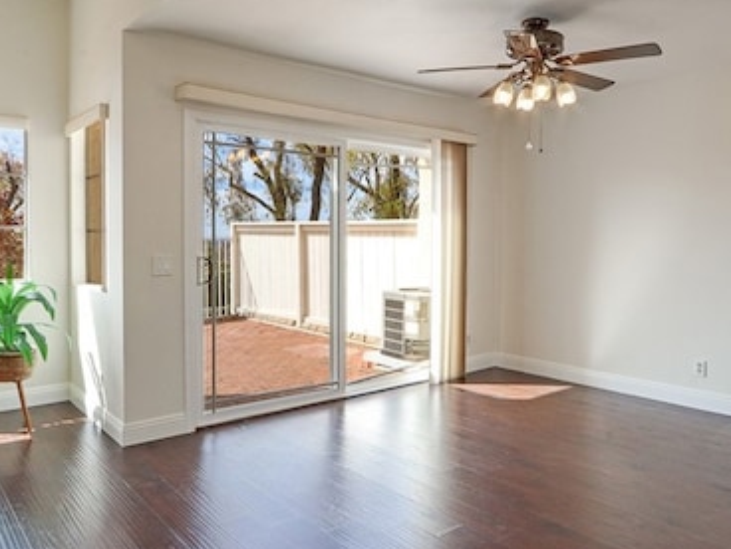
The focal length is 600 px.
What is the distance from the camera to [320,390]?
4.70 m

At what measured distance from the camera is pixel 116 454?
352 centimetres

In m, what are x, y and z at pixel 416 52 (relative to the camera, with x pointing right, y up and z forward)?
(0.34, 1.51, 4.00)

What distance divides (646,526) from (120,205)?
10.8 ft

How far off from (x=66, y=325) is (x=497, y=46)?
3710mm

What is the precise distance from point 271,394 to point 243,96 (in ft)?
7.03

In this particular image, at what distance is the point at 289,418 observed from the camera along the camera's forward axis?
4.25m

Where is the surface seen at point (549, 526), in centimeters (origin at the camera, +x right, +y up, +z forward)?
(81, -110, 269)

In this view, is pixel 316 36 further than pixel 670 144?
No

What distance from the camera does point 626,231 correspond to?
16.1 feet

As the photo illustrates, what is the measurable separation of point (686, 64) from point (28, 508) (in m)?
4.85

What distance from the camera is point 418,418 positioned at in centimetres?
427

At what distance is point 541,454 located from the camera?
11.7 feet

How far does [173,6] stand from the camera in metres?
3.16

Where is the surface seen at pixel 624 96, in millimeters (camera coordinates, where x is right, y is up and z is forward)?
(2122, 1462, 4830)

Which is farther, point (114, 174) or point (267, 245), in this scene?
point (267, 245)

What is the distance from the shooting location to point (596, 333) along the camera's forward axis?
515 centimetres

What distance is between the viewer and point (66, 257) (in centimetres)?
450

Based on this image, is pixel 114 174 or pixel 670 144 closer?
pixel 114 174

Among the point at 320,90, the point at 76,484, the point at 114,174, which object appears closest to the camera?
the point at 76,484

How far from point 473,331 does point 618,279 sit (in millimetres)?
1394

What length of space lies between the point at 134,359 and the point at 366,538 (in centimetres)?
192

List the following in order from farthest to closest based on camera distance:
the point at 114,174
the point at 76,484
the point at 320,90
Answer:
1. the point at 320,90
2. the point at 114,174
3. the point at 76,484
